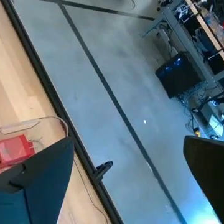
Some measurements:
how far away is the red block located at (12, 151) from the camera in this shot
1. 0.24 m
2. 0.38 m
2. 0.38 m
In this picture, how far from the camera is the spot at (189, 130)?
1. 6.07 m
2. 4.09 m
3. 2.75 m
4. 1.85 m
3. 2.75 m
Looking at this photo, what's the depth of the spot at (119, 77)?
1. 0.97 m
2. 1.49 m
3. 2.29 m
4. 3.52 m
3. 2.29 m
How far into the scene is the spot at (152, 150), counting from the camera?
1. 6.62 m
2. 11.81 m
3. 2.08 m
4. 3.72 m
3. 2.08 m
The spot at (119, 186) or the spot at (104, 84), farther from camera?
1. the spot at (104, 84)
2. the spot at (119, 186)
1. the spot at (104, 84)
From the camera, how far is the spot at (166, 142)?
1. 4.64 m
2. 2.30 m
2. 2.30 m
